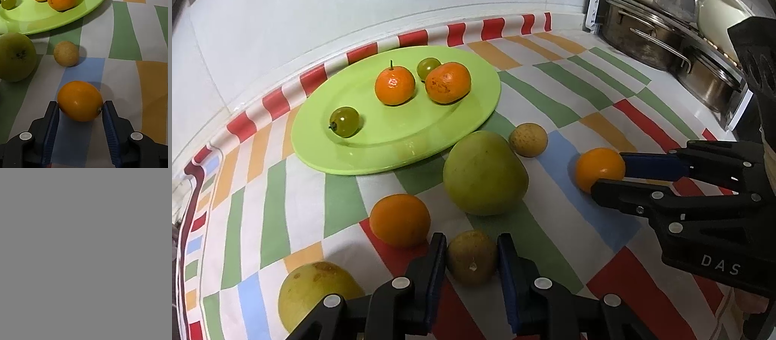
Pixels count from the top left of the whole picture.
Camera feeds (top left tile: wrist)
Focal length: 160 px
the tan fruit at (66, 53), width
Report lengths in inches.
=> It's about 1.0 in across.
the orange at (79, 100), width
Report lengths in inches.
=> It's about 1.4 in across.
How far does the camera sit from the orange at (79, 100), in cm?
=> Its depth is about 11.0 cm.
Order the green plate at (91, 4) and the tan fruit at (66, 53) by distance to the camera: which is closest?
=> The tan fruit, by the look of it.
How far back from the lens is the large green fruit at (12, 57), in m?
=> About 0.134 m from the camera.
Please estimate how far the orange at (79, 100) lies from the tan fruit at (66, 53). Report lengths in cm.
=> Straight line: 5.8 cm.
